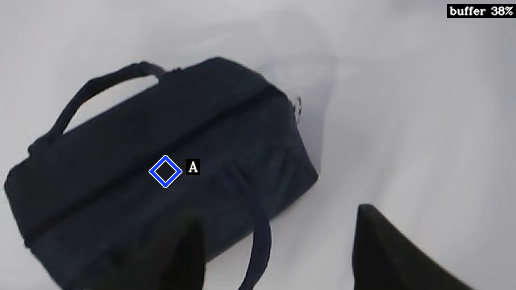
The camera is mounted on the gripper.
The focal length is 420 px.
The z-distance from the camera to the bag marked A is 13 inches.
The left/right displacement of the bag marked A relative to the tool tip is 3 inches to the left.
